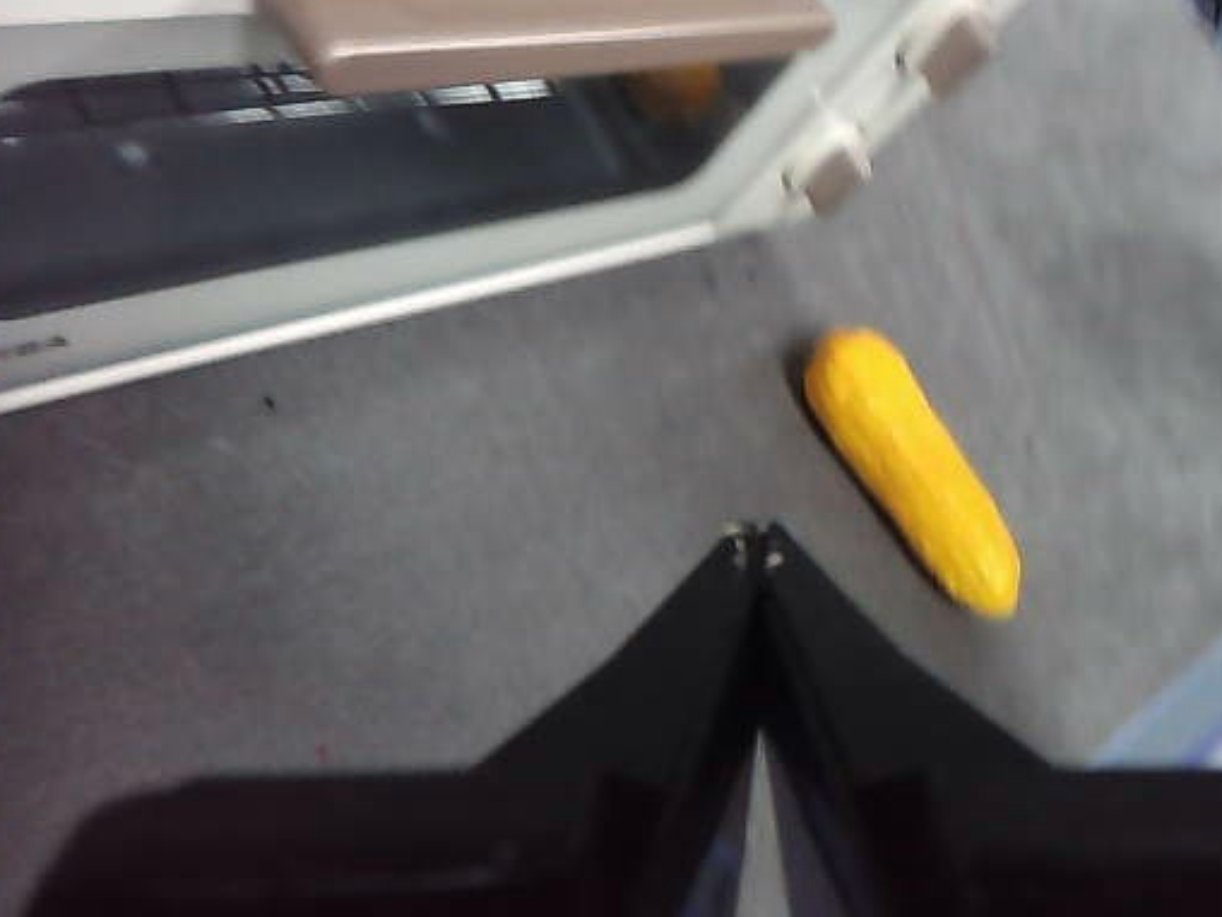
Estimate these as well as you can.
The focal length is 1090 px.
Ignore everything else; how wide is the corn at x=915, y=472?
4.2 cm
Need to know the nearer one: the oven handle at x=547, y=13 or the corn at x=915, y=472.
the oven handle
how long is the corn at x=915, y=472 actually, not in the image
14.0 cm
